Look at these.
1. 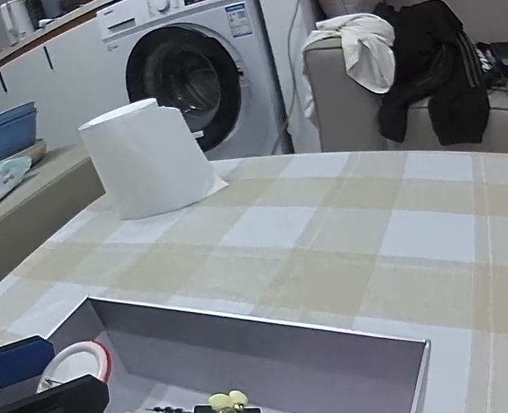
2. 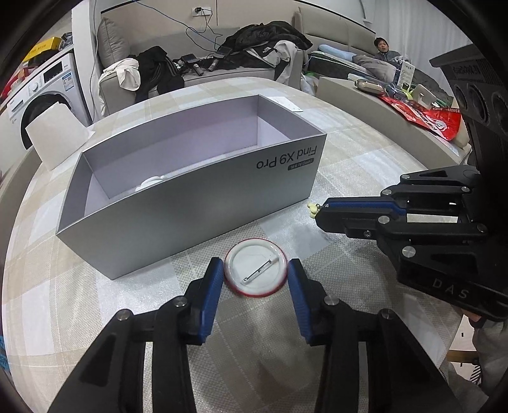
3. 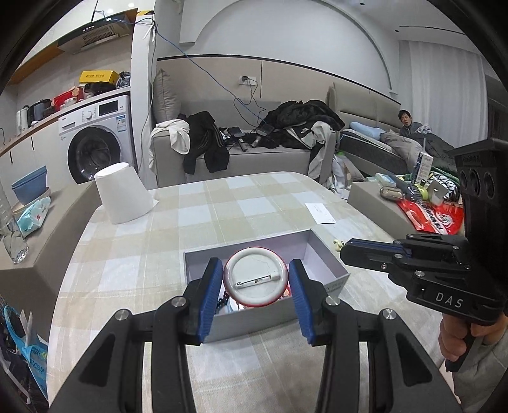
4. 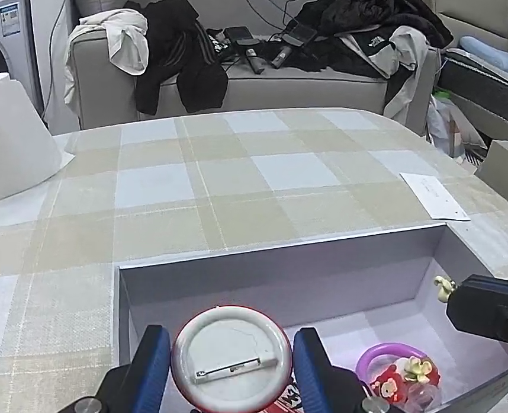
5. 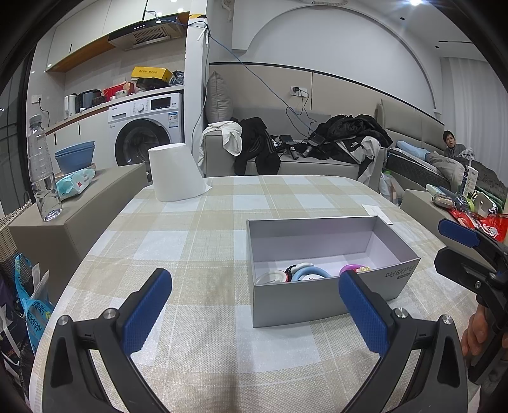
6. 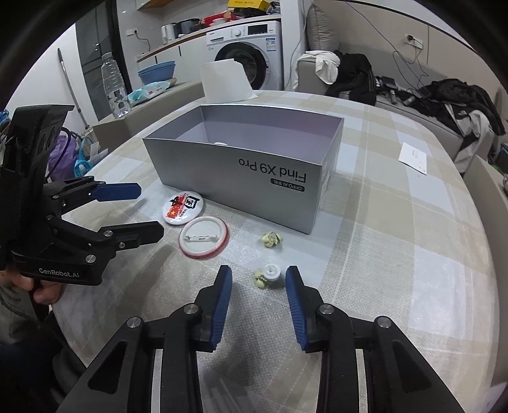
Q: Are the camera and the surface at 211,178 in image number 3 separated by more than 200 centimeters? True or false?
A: False
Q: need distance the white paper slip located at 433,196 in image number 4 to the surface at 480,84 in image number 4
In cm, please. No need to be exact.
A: 176 centimeters
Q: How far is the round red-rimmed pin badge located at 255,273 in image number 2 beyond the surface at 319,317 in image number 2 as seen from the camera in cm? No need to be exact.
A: 5 centimeters
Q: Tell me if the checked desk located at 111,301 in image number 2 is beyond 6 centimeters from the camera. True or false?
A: True
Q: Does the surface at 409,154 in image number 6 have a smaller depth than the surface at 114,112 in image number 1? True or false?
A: True
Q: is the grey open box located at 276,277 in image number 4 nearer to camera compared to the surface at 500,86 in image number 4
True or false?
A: True
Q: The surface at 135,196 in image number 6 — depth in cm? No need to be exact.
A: 19 centimeters
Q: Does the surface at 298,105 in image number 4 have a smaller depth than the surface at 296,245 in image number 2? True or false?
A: False
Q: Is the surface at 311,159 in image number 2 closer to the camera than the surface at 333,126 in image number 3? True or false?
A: True
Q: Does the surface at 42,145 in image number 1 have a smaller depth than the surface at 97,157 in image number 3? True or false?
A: True
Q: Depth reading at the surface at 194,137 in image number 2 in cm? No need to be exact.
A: 17 centimeters
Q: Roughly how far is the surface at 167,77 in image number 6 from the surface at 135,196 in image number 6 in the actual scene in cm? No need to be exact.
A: 71 centimeters
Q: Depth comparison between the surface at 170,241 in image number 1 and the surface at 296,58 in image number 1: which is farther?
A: The surface at 296,58 in image number 1
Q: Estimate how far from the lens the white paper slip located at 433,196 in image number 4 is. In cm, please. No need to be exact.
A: 35 centimeters
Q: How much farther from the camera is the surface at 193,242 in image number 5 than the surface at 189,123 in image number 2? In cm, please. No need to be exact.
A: 12 centimeters
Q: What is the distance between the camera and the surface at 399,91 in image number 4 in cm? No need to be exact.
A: 128 centimeters
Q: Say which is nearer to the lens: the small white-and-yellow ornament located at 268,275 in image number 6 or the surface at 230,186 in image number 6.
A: The small white-and-yellow ornament located at 268,275 in image number 6
